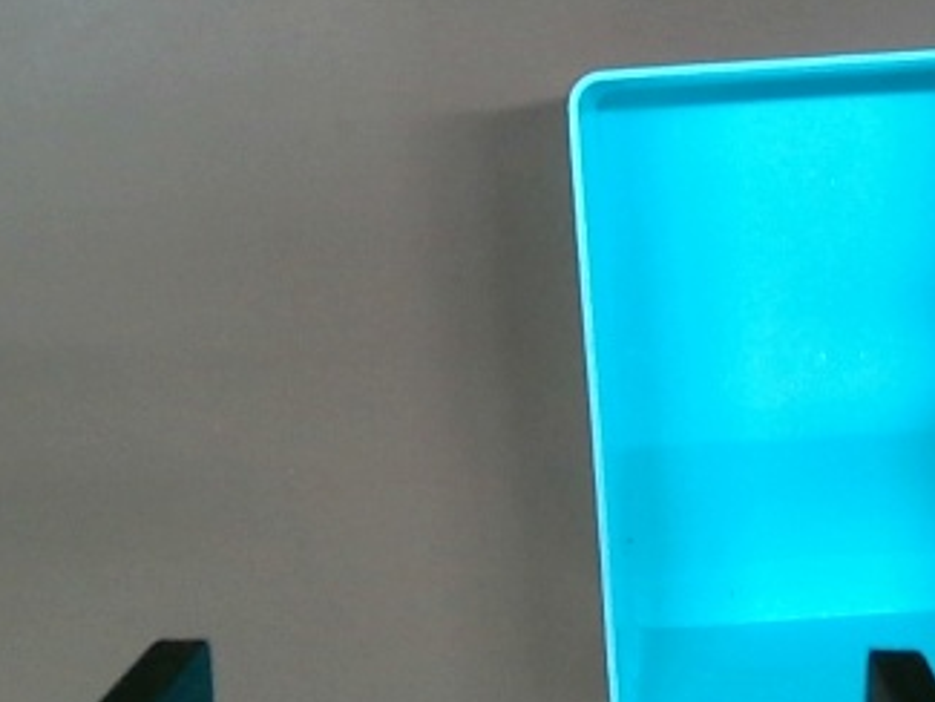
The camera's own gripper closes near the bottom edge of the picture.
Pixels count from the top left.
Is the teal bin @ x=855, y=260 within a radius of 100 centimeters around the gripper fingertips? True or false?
True.
